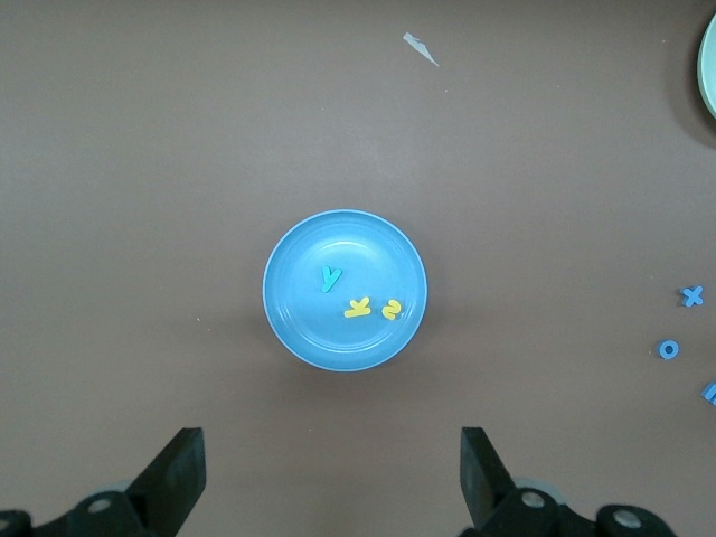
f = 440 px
How much distance separates the camera from the blue plate seen at [344, 276]? I need it in centimetres. Return JSON. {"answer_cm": 53.7}
how wide the blue plate seen at [344, 276] is? I need it in centimetres. Return JSON. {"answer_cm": 19.6}
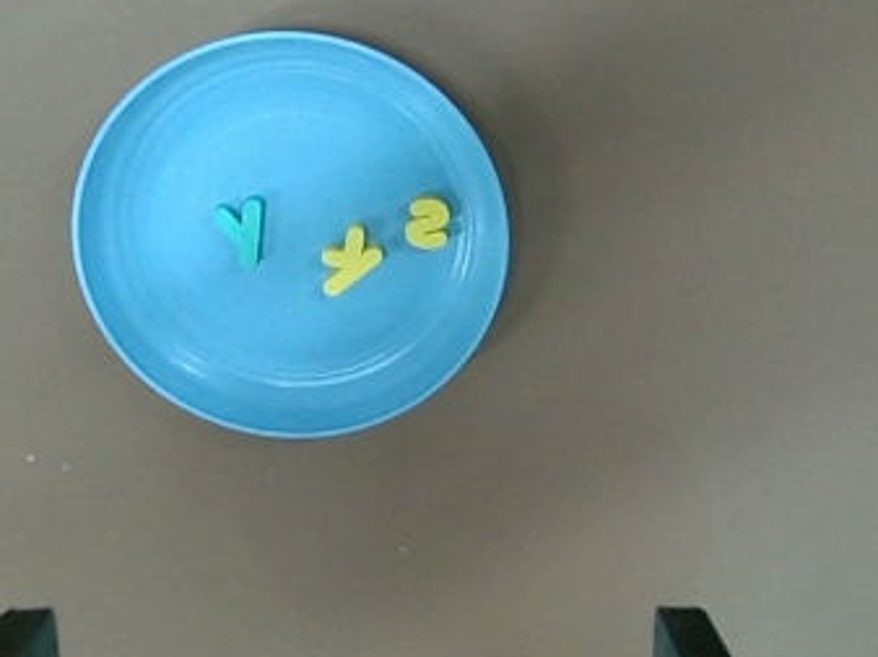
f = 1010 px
How much distance separates the camera from the blue plate seen at [307, 123]? I need it in centimetres. Return JSON. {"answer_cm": 45.7}
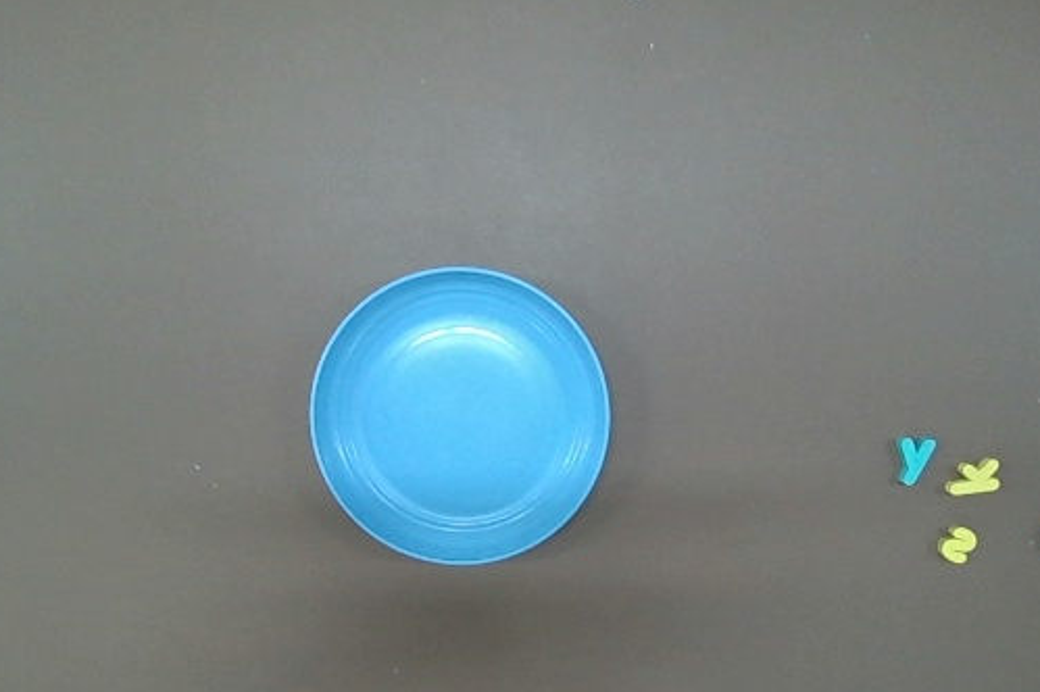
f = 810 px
How much distance separates the camera from the blue plate seen at [457, 390]? I need it in centimetres. Return JSON. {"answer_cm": 54.6}
